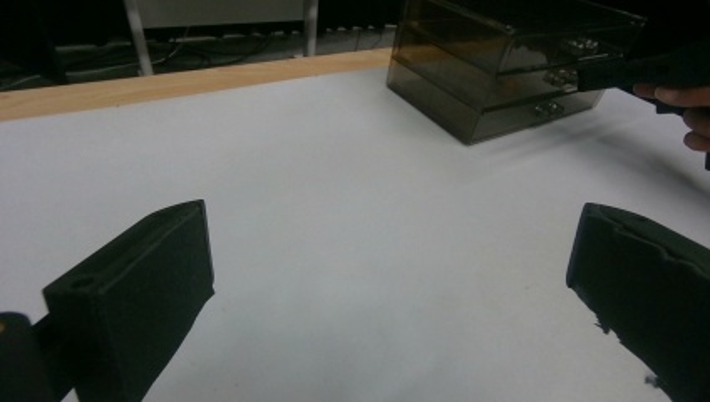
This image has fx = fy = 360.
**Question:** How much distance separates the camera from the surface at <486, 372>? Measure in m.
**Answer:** 0.183 meters

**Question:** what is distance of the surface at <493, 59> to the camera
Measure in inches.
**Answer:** 11.6 inches

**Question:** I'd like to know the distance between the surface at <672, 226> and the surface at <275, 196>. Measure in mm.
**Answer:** 318 millimeters

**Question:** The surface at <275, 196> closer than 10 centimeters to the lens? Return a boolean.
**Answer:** False

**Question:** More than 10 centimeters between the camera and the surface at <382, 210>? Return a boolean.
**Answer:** True

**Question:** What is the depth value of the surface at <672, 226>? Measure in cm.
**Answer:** 29.5 centimeters

